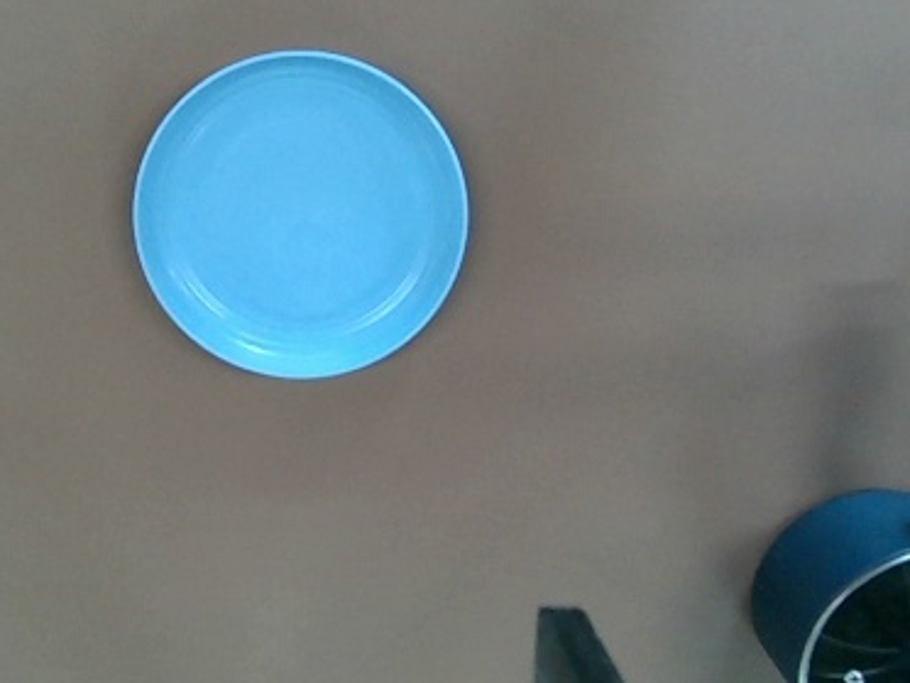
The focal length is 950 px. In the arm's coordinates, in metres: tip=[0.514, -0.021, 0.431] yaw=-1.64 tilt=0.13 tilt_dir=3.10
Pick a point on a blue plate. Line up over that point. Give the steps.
Blue plate: at (304, 201)
Where the gripper would land: (301, 210)
Error right in the picture ≈ 0.002 m
Error up in the picture ≈ 0.006 m
Picture right, in the arm's axes = (cos(yaw), sin(yaw)) = (cos(-1.64), sin(-1.64)) = (-0.069, -0.998)
Picture up, in the arm's axes = (-sin(yaw), cos(yaw)) = (0.998, -0.069)
Move = error right × picture right + error up × picture up = 0.002 × (-0.069, -0.998) + 0.006 × (0.998, -0.069) = (0.006, -0.002) m
Goal = tip + move = (0.514, -0.021) + (0.006, -0.002) = (0.520, -0.023) m
Distance to move = √(0.006² + (-0.002)²) = 0.006 m
Lined up before moving (within 0.02 m)? 0.006 < 0.02, so yes
